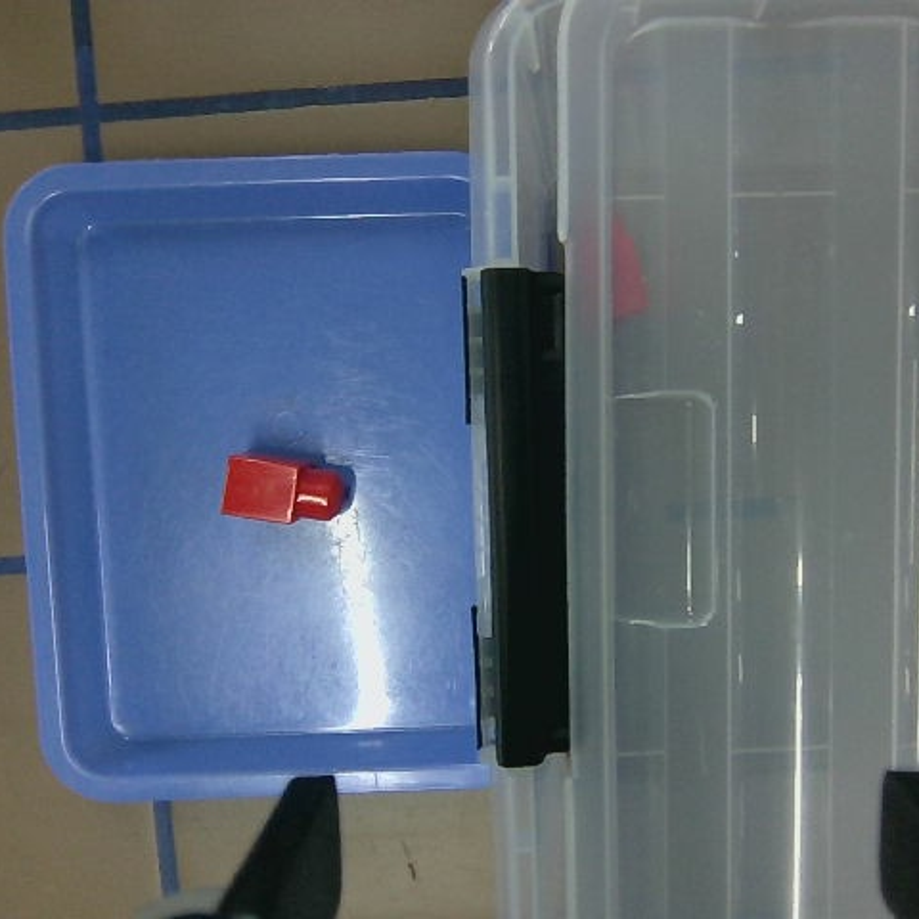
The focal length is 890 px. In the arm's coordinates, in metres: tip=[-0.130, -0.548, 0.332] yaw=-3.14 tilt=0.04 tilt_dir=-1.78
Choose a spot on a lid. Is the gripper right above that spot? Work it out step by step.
Lid: at (217, 311)
Where the gripper would land: (564, 530)
Error right in the image ≈ -0.187 m
Error up in the image ≈ 0.122 m
Image right, in the arm's axes = (cos(yaw), sin(yaw)) = (cos(-3.14), sin(-3.14)) = (-1.000, -0.002)
Image up, in the arm's axes = (-sin(yaw), cos(yaw)) = (0.002, -1.000)
Move = error right × image right + error up × image up = -0.187 × (-1.000, -0.002) + 0.122 × (0.002, -1.000) = (0.187, -0.122) m
Goal = tip + move = (-0.130, -0.548) + (0.187, -0.122) = (0.057, -0.670) m
Length of the move = √(0.187² + (-0.122)²) = 0.223 m
Lined up (within 0.02 m)? 0.223 ≥ 0.02, so no
